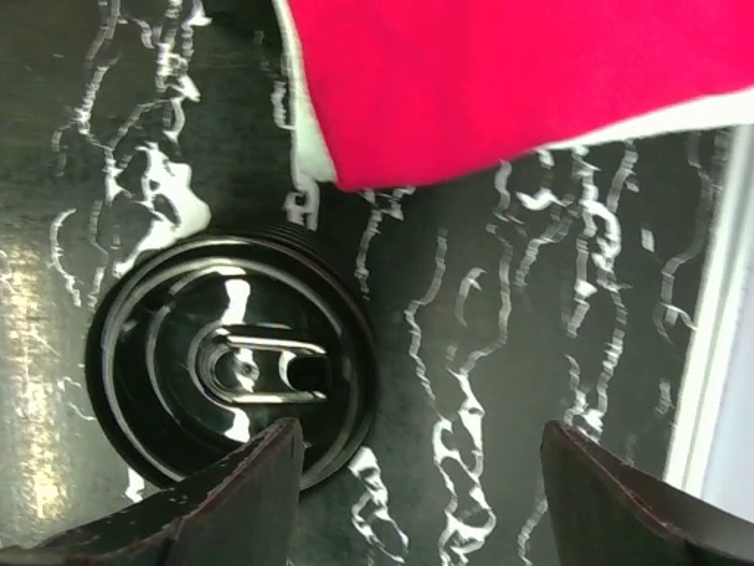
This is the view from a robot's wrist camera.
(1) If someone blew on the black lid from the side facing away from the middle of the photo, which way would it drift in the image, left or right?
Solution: right
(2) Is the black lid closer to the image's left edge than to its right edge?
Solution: yes
